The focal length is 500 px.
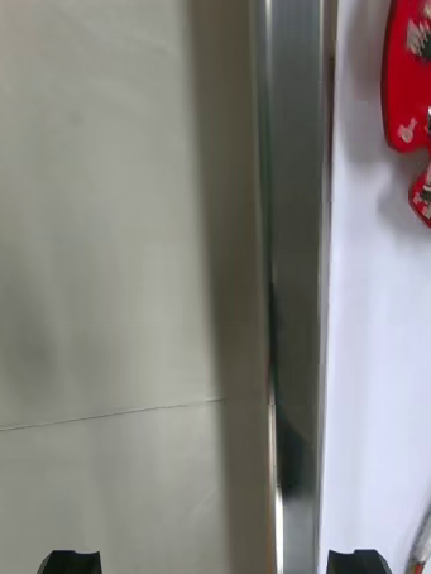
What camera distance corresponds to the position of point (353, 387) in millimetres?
144

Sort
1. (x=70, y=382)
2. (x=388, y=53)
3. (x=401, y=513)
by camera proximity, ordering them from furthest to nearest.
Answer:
(x=401, y=513) → (x=70, y=382) → (x=388, y=53)

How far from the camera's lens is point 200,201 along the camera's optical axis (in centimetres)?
11.7

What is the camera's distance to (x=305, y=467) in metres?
0.136

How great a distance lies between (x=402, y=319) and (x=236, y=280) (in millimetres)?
50

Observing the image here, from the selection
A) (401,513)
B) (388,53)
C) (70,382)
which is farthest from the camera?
(401,513)

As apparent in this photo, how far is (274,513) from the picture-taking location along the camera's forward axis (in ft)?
0.463

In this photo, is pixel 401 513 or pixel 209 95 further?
pixel 401 513

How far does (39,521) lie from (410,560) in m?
0.132

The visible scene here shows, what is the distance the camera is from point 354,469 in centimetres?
15.5

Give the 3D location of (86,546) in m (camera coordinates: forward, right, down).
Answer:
(0.143, -0.039, 0.078)

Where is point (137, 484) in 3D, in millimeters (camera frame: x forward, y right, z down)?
(140, -23, 57)

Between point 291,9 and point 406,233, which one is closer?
point 291,9

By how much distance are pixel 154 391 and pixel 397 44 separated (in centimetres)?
9.6

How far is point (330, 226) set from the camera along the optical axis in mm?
124

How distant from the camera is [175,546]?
15.1 cm

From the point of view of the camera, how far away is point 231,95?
0.111 m

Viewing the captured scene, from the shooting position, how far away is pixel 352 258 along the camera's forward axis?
130 mm

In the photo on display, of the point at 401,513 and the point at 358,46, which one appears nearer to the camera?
the point at 358,46

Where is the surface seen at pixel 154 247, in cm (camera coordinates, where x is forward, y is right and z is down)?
(11.8, -1.4, -0.9)

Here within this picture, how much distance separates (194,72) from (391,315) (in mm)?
81

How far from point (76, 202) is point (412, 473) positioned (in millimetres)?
135

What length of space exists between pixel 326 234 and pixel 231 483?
0.260ft
